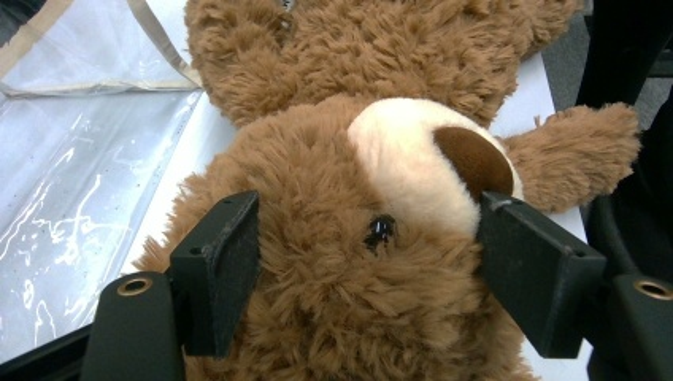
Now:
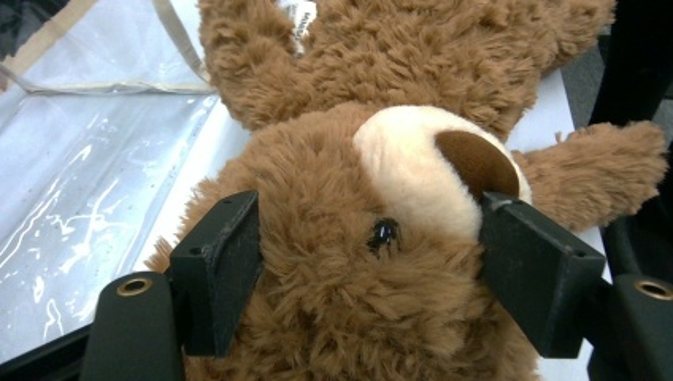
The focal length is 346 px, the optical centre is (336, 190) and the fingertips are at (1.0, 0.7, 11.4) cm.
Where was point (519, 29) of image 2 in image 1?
[501, 17]
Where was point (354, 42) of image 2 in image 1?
[339, 32]
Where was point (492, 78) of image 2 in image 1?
[477, 67]
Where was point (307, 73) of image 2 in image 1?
[292, 64]
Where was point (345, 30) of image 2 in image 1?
[330, 19]
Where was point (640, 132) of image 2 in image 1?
[615, 114]
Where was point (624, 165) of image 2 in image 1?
[601, 147]
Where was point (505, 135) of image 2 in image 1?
[488, 122]
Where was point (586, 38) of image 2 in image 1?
[558, 25]
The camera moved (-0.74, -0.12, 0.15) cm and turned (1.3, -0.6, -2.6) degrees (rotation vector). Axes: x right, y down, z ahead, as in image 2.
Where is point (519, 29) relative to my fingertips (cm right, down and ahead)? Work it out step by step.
Match in image 1: (501, 17)
Lens distortion: small
Without the rotation = (501, 17) rotated by (-1.3, 0.6, 2.6) degrees = (511, 34)
Disparity in x = 511 - 519 = -8 px, too small to triangulate
Depth ~ 18.1 cm
Right of the camera = (x - centre x) * depth / focal length = (519 - 336) * 18.1 / 346 = 9.6 cm
Down from the camera = (y - centre y) * depth / focal length = (29 - 190) * 18.1 / 346 = -8.4 cm
Offset = (right, down, depth) - fingertips = (9.6, -8.4, 18.1) - (1.0, 0.7, 11.4) = (8.6, -9.1, 6.7) cm
Would closing now pinch that exact spot? no
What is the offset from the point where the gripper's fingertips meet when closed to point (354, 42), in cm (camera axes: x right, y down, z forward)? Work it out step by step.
Match in image 1: (339, 32)
Lens distortion: small
Without the rotation = (339, 32) rotated by (-1.3, 0.6, 2.6) degrees = (349, 42)
Disparity in x = 349 - 354 = -5 px, too small to triangulate
Depth ~ 18.7 cm
Right of the camera = (x - centre x) * depth / focal length = (354 - 336) * 18.7 / 346 = 1.0 cm
Down from the camera = (y - centre y) * depth / focal length = (42 - 190) * 18.7 / 346 = -8.0 cm
Offset = (right, down, depth) - fingertips = (1.0, -8.0, 18.7) - (1.0, 0.7, 11.4) = (0.0, -8.7, 7.3) cm
Would closing now pinch that exact spot? no
